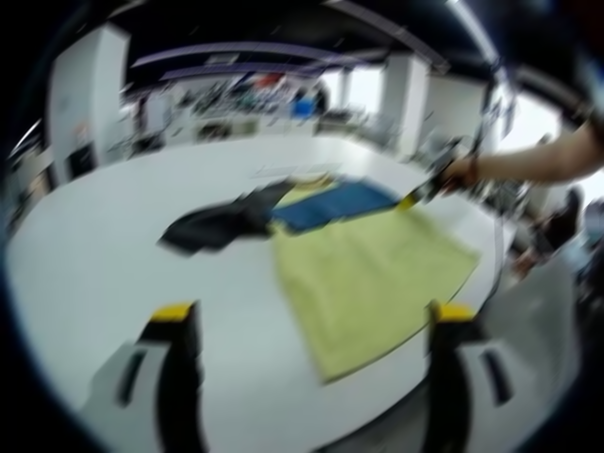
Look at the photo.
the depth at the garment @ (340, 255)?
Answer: Depth: 28.9 cm.
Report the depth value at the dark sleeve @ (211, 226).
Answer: Maybe 29.6 cm.
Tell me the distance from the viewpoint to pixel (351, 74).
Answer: It's 507.3 cm away.
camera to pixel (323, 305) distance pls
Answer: Approximately 21.6 cm.
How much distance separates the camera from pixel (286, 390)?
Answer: About 13.2 cm.
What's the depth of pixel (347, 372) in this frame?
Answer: 15.1 cm.
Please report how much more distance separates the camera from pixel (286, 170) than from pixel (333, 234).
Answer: Pixel (286, 170) is farther by 24.2 cm.
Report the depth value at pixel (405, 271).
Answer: It's about 27.0 cm away.
